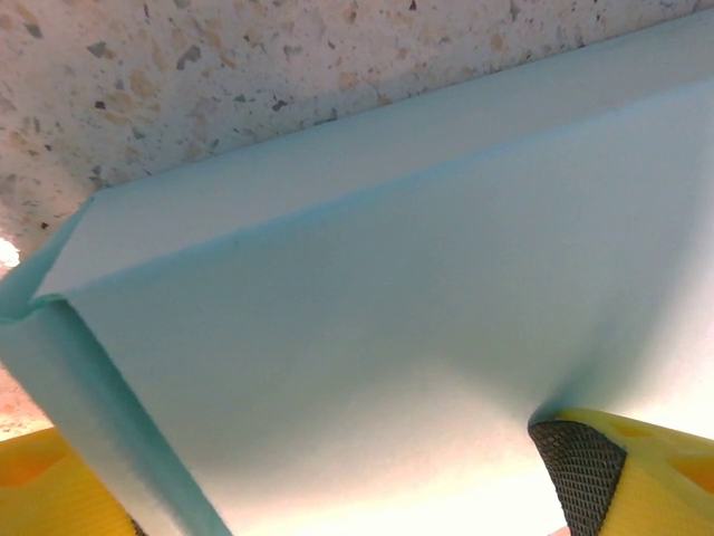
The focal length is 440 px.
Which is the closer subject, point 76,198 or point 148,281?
point 148,281

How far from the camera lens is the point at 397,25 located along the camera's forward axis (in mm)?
83

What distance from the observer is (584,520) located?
8.1 centimetres

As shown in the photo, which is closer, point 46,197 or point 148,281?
point 148,281

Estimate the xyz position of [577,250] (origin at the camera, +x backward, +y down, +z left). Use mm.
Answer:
(-67, -3, -34)

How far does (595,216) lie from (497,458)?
2.15 inches

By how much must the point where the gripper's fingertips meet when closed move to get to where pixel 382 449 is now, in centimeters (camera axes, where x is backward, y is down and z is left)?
(1.6, -0.2, -0.3)

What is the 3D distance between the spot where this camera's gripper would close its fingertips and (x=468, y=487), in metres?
0.026

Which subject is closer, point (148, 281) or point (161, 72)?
point (148, 281)

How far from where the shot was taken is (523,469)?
0.317 feet

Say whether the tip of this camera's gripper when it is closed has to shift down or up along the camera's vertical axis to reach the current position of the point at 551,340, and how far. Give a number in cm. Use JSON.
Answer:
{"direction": "up", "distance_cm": 2.2}

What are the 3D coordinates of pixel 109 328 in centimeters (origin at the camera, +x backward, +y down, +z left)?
(-5.1, 0.7, 2.9)

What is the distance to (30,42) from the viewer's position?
6.7 cm

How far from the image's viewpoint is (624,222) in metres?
0.068

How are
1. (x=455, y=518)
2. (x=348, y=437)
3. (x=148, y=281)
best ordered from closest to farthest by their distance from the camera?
(x=148, y=281), (x=348, y=437), (x=455, y=518)

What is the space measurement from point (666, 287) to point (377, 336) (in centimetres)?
5.6

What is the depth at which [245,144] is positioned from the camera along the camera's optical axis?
8.4 cm

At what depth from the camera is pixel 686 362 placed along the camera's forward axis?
0.304 ft

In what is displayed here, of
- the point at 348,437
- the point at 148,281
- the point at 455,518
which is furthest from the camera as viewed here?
the point at 455,518

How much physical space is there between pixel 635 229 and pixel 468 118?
3.2 cm

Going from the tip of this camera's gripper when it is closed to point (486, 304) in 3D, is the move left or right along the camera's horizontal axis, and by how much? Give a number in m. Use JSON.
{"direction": "right", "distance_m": 0.019}

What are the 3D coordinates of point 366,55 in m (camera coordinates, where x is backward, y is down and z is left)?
(-0.084, -0.041, -0.002)

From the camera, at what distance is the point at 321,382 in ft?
0.213

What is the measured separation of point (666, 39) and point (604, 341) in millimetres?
62

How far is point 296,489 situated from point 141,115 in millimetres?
72

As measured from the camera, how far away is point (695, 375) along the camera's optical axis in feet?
0.316
